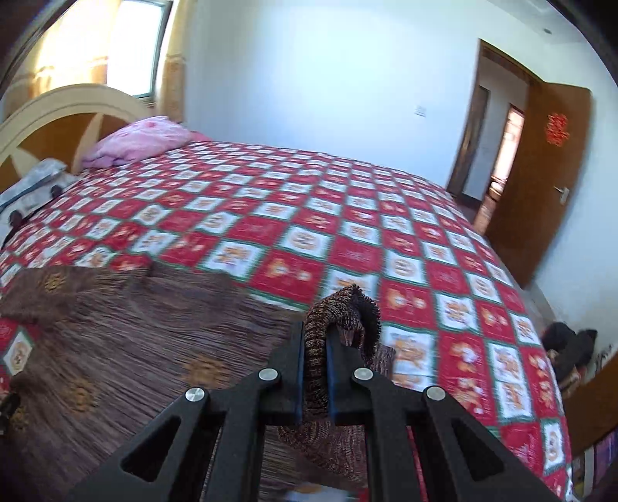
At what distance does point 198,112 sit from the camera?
1.710 m

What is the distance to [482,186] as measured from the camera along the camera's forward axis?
3059 mm

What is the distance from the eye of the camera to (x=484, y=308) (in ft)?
1.128

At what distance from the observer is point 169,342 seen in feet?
0.716

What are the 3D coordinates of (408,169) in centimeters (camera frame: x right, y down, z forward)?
(87.4, -86.4, 187.7)

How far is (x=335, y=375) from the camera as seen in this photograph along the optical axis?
2.98 inches

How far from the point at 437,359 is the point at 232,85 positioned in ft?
7.922

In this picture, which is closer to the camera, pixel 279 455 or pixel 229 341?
pixel 279 455

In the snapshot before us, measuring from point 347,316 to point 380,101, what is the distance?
2110 mm

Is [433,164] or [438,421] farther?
[433,164]

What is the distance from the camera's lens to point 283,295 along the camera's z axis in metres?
0.324

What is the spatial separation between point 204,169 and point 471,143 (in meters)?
3.841

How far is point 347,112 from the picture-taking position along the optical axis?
5.553 feet

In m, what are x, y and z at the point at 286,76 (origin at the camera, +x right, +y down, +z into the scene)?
(-0.212, -1.633, 1.557)

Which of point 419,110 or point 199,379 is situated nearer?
point 199,379

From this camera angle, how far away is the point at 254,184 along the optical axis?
65.5 cm

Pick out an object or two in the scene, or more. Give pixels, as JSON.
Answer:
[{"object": "floor", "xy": [538, 301]}, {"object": "open wooden door", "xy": [541, 174]}]

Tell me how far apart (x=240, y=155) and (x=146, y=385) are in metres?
0.999
